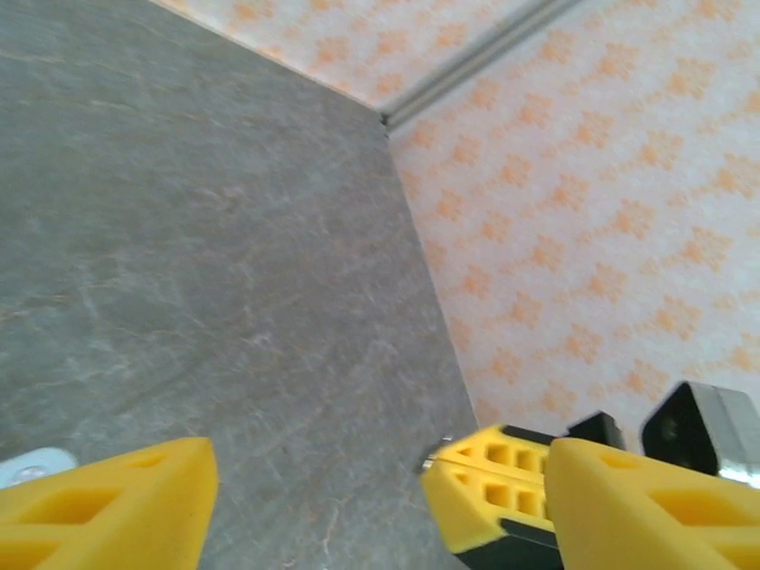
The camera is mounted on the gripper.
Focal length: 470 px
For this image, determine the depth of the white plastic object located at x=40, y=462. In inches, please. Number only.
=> 8.6
